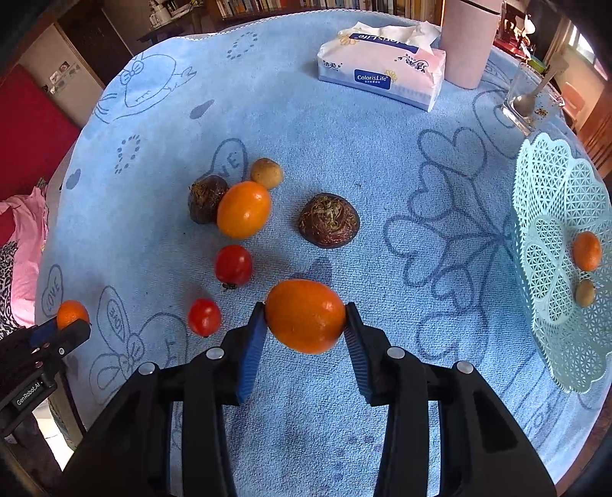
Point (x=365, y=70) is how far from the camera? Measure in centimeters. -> 17.2 cm from the camera.
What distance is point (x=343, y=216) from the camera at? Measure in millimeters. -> 150 mm from the camera.
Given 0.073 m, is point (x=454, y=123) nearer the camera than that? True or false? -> false
